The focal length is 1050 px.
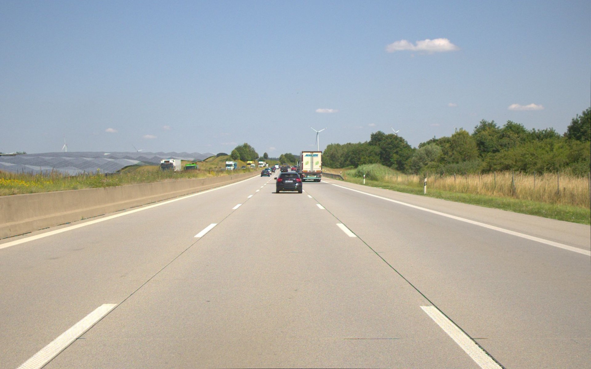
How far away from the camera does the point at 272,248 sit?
20166 mm

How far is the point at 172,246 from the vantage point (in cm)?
2060

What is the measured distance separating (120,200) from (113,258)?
20360 millimetres

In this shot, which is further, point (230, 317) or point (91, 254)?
point (91, 254)

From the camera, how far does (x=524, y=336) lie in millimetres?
9668

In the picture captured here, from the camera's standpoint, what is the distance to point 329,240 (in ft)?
75.1

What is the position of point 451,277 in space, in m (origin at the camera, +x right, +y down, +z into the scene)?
(2.27, 1.38, 15.17)

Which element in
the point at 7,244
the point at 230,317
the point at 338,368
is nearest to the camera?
the point at 338,368

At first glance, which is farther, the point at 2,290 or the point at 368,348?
the point at 2,290

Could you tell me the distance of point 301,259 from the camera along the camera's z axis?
1803 cm

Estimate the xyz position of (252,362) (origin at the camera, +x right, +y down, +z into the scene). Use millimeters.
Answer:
(-325, 1430, 8348)

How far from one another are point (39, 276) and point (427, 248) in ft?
26.9

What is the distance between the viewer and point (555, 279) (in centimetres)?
1490

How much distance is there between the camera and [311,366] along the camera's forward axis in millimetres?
8238

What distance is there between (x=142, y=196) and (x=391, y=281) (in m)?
30.2

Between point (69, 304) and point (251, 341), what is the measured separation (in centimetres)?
334

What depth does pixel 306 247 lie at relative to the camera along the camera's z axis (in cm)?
2079

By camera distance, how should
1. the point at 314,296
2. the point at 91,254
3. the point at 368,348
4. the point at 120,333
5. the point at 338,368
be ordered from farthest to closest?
the point at 91,254
the point at 314,296
the point at 120,333
the point at 368,348
the point at 338,368

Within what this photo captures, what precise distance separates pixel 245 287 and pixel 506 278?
12.6 ft

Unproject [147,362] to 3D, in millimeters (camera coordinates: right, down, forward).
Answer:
(-1148, 1422, 8286)

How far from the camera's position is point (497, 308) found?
11.7 meters

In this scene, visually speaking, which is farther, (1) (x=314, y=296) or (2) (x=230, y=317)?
(1) (x=314, y=296)

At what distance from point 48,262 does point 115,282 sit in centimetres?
341
